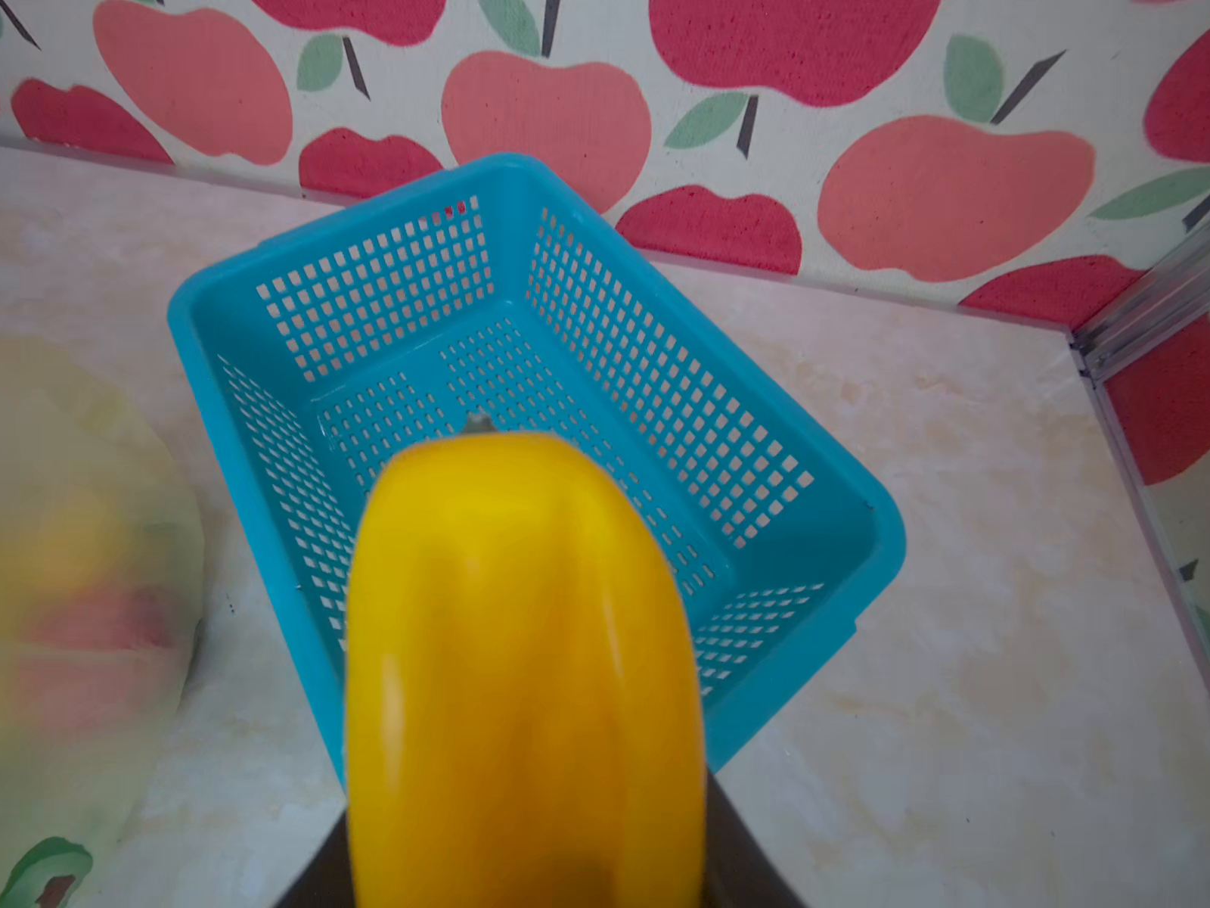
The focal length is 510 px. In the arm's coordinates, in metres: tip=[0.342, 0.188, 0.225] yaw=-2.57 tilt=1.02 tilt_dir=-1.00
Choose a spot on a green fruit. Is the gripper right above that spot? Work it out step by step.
Green fruit: at (51, 868)
Where the gripper would land: (527, 753)
Offset right in the image ~ -0.192 m
Offset up in the image ~ -0.037 m
Image right, in the arm's axes = (cos(yaw), sin(yaw)) = (cos(-2.57), sin(-2.57)) = (-0.841, -0.541)
Image up, in the arm's axes = (-sin(yaw), cos(yaw)) = (0.541, -0.841)
Move = offset right * image right + offset up * image up = -0.192 * (-0.841, -0.541) + (-0.037) * (0.541, -0.841) = (0.141, 0.135) m
New position = tip + move = (0.342, 0.188) + (0.141, 0.135) = (0.483, 0.323) m
Length of the move = sqrt(0.141**2 + 0.135**2) = 0.195 m
Lined up (within 0.02 m)? 0.195 >= 0.02, so no
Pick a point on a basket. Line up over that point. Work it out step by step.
Basket: at (464, 294)
Where the gripper would land: (527, 753)
Offset right in the image ~ -0.052 m
Offset up in the image ~ 0.305 m
Image right, in the arm's axes = (cos(yaw), sin(yaw)) = (cos(-2.57), sin(-2.57)) = (-0.841, -0.541)
Image up, in the arm's axes = (-sin(yaw), cos(yaw)) = (0.541, -0.841)
Move = offset right * image right + offset up * image up = -0.052 * (-0.841, -0.541) + 0.305 * (0.541, -0.841) = (0.209, -0.228) m
New position = tip + move = (0.342, 0.188) + (0.209, -0.228) = (0.551, -0.040) m
Length of the move = sqrt(0.209**2 + (-0.228)**2) = 0.309 m
Lined up already (within 0.02 m)? 0.309 >= 0.02, so no
